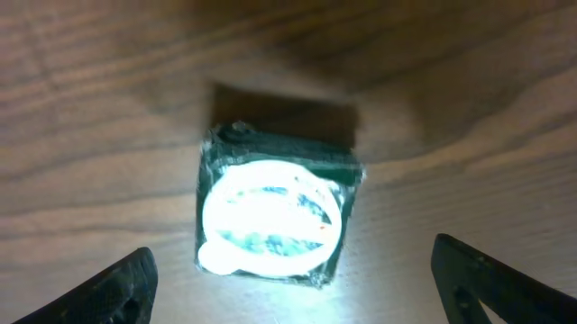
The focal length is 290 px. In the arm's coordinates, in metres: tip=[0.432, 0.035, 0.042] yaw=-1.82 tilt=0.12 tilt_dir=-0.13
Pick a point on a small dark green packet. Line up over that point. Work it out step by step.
Small dark green packet: at (274, 216)
Going straight down, the gripper lands at: (286, 240)
Offset right in the picture ~ -0.004 m
Offset up in the picture ~ 0.009 m
Picture right, in the arm's axes = (cos(yaw), sin(yaw)) = (cos(-1.82), sin(-1.82)) = (-0.247, -0.969)
Picture up, in the arm's axes = (-sin(yaw), cos(yaw)) = (0.969, -0.247)
Move = offset right * picture right + offset up * picture up = -0.004 * (-0.247, -0.969) + 0.009 * (0.969, -0.247) = (0.010, 0.002) m
Target = tip + move = (0.432, 0.035) + (0.010, 0.002) = (0.442, 0.037) m
Length of the move = sqrt(0.010**2 + 0.002**2) = 0.010 m
Lined up before moving (within 0.02 m)? 0.010 < 0.02, so yes
